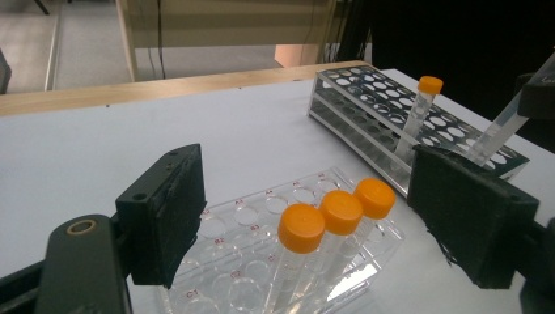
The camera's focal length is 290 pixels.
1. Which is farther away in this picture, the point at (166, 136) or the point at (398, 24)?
The point at (398, 24).
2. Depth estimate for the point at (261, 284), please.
6.1 in.
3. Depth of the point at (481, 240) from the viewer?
2.7 in.
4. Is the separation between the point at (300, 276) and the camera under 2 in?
No.
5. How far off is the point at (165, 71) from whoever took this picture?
79.6 in.
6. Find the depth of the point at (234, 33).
63.3 in.
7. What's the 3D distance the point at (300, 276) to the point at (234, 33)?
65.5 in.
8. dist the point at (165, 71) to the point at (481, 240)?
87.5 in.
